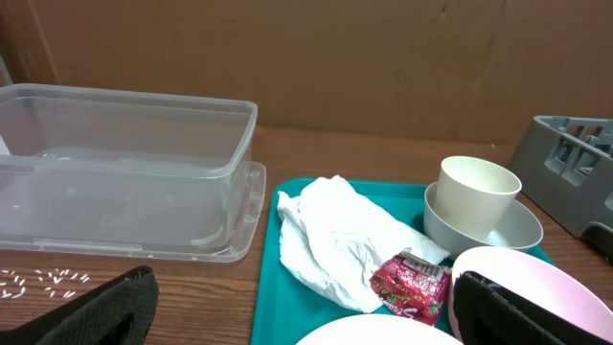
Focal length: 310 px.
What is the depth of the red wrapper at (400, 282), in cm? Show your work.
Physical span ≈ 6.1 cm
Endpoints: (375, 273), (445, 300)
Apparent span = √((445 − 375)² + (300 − 273)²) = 75 px
Depth = focal length × physical span ÷ apparent span = 310 × 6.1 ÷ 75 = 25.2 cm
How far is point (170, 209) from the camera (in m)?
0.285
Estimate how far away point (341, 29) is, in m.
0.522
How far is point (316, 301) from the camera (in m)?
0.276
